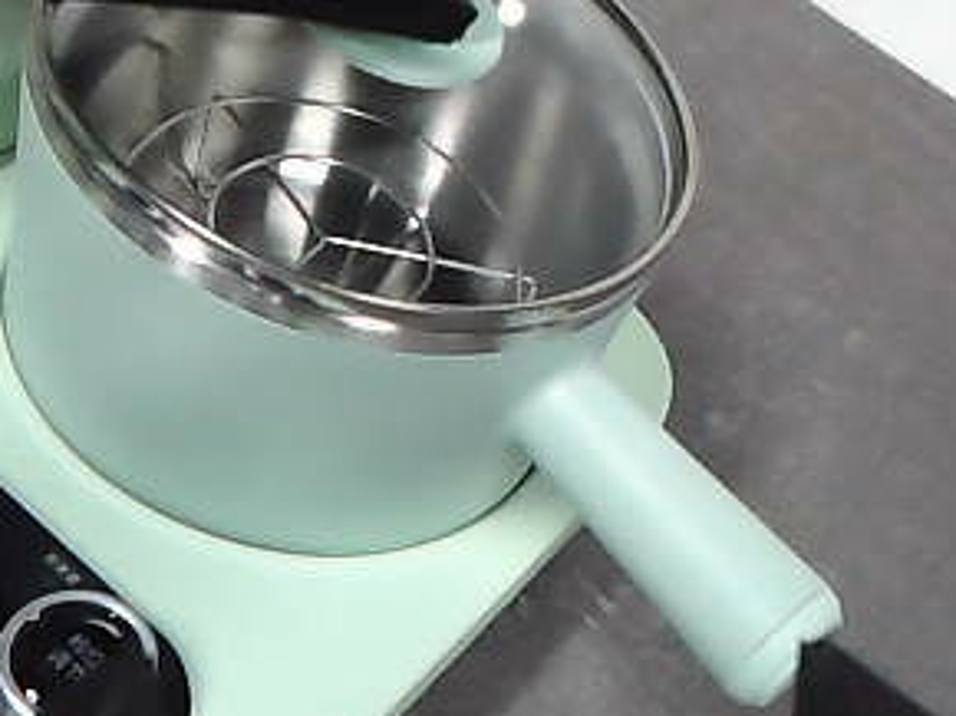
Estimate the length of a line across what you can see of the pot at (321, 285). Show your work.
Physical size ≈ 14.0 cm
Edges: (79, 452), (644, 281)
Size in pixels = √((644 - 79)² + (452 - 281)²) = 590 px
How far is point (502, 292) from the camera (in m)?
0.385
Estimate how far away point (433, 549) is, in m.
0.374
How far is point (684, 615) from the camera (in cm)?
32.0
